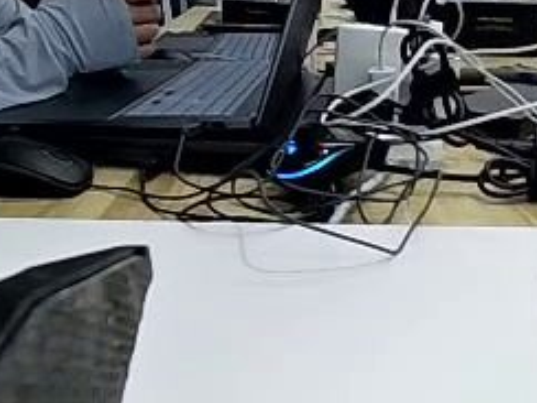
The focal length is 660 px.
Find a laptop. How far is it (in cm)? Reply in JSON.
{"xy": [214, 97], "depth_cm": 64.9}
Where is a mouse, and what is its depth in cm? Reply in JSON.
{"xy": [9, 166], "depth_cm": 49.4}
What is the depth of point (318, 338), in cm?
33.1
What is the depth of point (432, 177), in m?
0.556
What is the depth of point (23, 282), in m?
0.074
